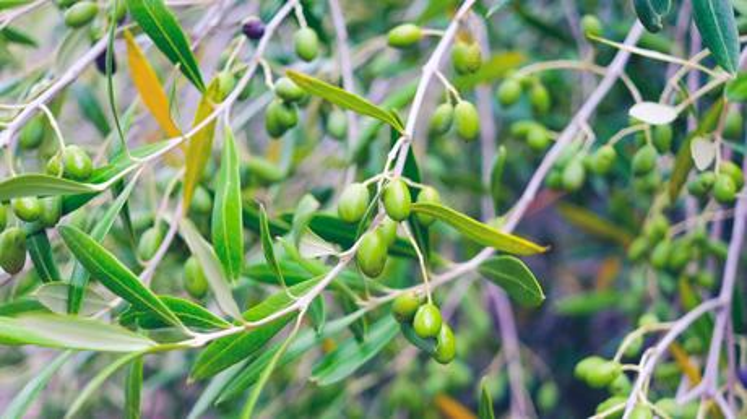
range to the narrow green leaf near (229, 211) ... 24 inches
the yellow-green leaf near (479, 229) overall length ... 2 inches
range to the yellow-green leaf near (479, 229) ... 24 inches
